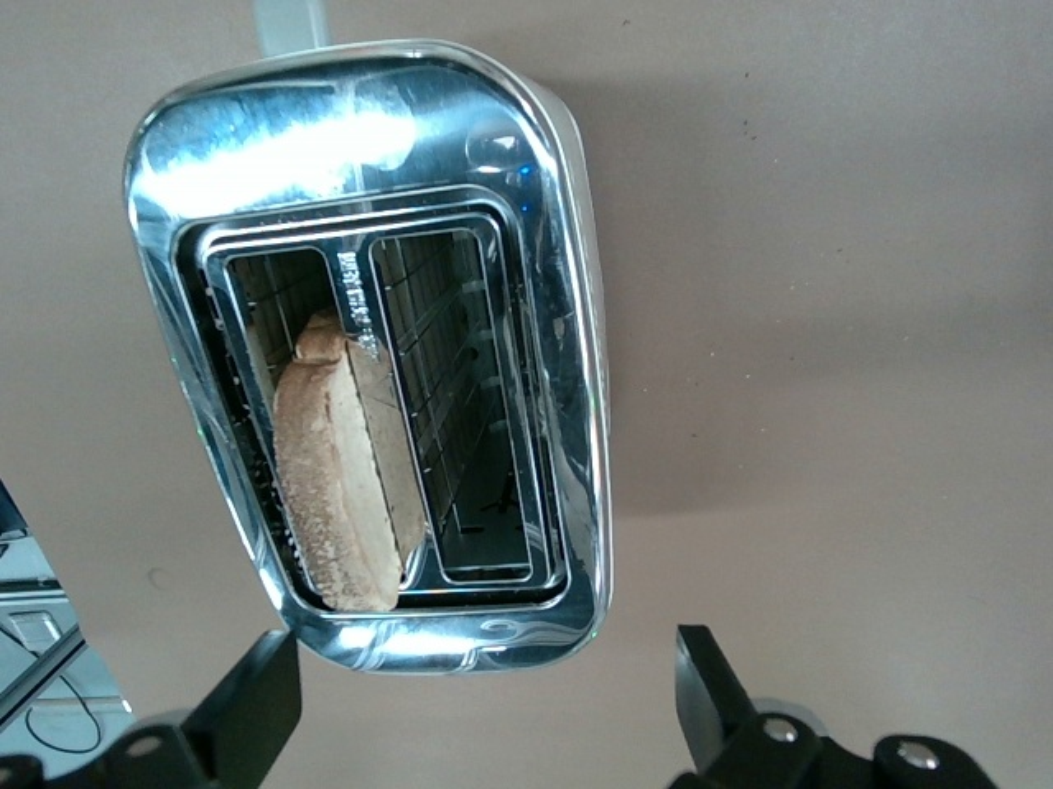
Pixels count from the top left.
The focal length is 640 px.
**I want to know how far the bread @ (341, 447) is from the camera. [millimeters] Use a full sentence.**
Measured from the camera, the bread @ (341, 447) is 202 mm away.

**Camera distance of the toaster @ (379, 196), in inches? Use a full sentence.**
In camera coordinates, the toaster @ (379, 196) has a depth of 7.8 in.

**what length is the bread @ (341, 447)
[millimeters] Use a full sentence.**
End to end, the bread @ (341, 447) spans about 107 mm.

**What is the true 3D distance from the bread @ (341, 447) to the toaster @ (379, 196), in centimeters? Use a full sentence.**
The distance of the bread @ (341, 447) from the toaster @ (379, 196) is about 8.0 cm.

